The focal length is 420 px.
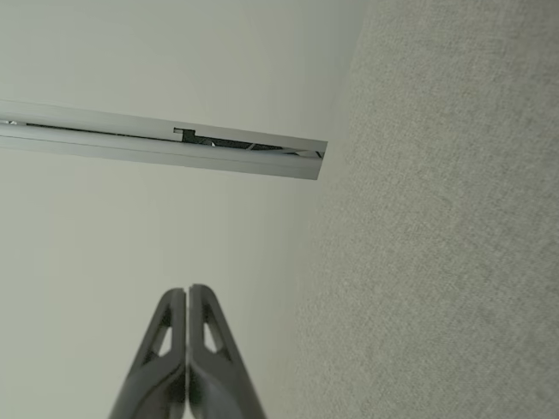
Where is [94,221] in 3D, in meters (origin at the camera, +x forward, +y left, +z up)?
(0.692, 0.319, -0.017)

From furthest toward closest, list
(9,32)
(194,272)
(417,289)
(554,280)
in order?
(194,272)
(9,32)
(417,289)
(554,280)

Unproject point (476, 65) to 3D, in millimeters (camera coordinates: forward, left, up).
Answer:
(227, -89, 66)

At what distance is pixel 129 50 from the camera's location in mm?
624

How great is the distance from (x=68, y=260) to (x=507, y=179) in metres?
0.70

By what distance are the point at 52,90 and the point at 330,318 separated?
0.55 metres

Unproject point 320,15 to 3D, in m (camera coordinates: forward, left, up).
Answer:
(0.665, -0.053, 0.276)

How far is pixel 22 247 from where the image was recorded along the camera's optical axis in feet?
2.21

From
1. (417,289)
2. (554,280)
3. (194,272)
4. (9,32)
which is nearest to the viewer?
(554,280)

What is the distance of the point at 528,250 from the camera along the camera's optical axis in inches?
7.07

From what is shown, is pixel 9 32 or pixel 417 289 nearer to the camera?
pixel 417 289

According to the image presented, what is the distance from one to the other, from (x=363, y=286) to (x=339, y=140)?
147 millimetres

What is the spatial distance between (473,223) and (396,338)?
73mm

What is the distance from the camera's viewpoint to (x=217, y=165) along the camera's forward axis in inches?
27.79

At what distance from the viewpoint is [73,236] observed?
690 millimetres

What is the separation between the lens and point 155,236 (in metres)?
0.72

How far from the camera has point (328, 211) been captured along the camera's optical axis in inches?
14.87

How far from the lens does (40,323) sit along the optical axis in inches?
28.58

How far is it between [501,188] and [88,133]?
0.61 metres

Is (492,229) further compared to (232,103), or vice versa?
(232,103)

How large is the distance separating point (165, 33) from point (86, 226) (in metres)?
0.34

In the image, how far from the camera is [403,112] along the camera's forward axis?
280 millimetres

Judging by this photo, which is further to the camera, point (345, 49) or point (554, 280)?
point (345, 49)
